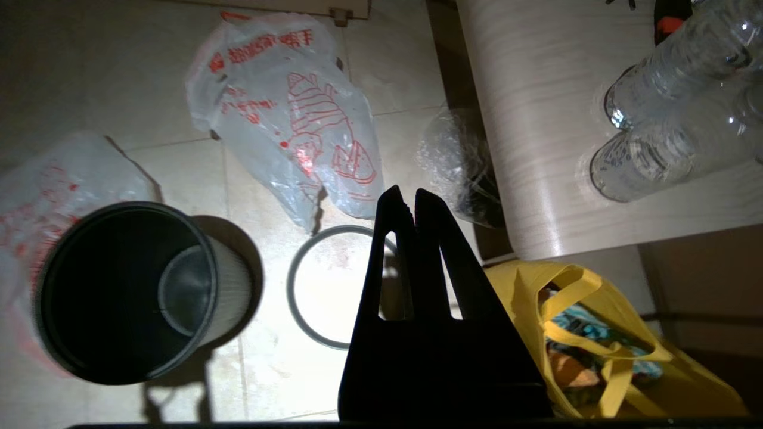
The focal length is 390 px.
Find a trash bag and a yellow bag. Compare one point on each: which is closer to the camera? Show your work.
Trash bag: pixel (274, 97), depth ~ 76.0 cm
Yellow bag: pixel (687, 394), depth ~ 56.3 cm
Compare the depths: 56.3 < 76.0
Answer: yellow bag
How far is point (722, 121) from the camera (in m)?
0.300
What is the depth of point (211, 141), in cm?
85.1
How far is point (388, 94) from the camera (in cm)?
87.8
